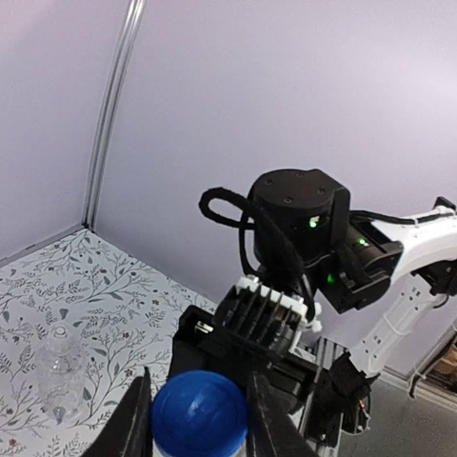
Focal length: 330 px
From the lens, the blue cap is about 3 inches away.
